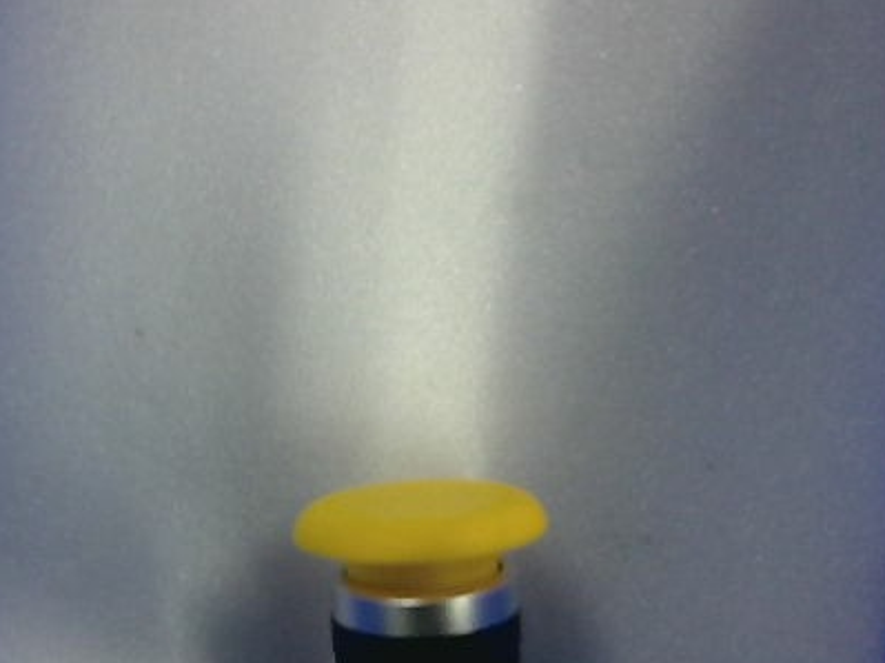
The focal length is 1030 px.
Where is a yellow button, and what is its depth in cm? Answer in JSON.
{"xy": [409, 537], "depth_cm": 15.4}
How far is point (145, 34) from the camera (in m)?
0.178
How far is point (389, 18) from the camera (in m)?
0.179
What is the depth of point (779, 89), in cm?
18.1
